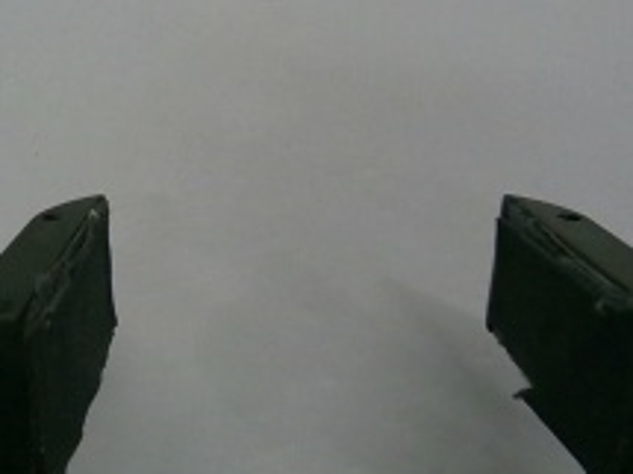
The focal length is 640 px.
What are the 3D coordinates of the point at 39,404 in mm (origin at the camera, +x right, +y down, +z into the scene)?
(-28, 17, 63)

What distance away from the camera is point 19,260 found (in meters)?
0.070

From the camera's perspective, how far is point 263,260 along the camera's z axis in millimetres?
133

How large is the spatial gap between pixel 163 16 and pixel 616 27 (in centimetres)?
11.5

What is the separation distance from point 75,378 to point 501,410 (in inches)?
3.02

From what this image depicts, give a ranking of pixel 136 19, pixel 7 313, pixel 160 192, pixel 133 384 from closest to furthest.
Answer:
1. pixel 7 313
2. pixel 133 384
3. pixel 160 192
4. pixel 136 19

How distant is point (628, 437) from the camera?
7.3 cm

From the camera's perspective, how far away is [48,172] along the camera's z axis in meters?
0.144

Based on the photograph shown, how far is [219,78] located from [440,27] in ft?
0.188

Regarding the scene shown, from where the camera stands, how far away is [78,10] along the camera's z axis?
16.9cm

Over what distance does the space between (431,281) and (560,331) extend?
0.048 m

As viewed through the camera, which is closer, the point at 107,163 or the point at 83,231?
the point at 83,231

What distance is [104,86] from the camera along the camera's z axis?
15.6 cm

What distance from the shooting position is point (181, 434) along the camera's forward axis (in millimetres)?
116

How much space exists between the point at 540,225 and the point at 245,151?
0.075 m

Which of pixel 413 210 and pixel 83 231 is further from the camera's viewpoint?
pixel 413 210

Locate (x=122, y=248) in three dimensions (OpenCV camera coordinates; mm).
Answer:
(-42, 3, 134)

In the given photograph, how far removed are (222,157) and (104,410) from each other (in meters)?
0.060

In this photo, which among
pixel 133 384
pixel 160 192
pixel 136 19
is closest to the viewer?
pixel 133 384

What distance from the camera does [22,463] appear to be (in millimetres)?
64

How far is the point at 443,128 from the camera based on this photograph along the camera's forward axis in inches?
5.84

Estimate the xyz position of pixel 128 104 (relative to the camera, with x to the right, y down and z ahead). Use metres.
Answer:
(-0.047, -0.033, 0.153)

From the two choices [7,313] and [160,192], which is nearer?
[7,313]
